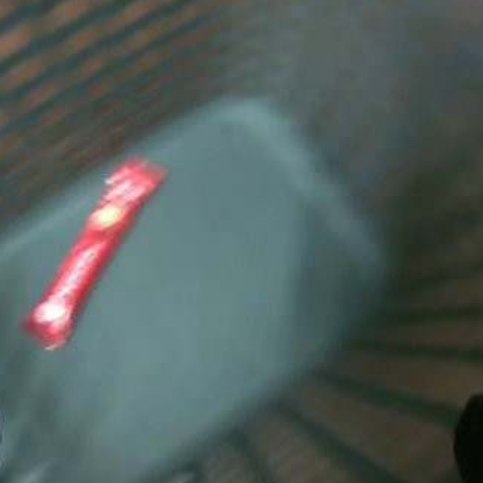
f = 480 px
Would the gripper still be short of the red wrapper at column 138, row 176 after advancing 64 centimetres in the direction it points? Return a boolean.

false

Which side of the fingers is the red wrapper on, and how far over (cm)? Reply in plain English.

The left/right displacement of the red wrapper relative to the tool tip is 6.8 centimetres left.

